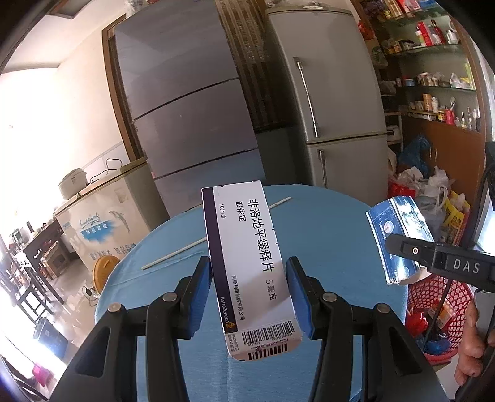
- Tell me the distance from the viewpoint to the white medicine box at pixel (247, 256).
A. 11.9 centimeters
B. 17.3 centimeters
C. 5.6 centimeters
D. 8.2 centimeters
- A
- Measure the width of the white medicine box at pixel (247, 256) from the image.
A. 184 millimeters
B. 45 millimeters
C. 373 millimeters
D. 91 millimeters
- B
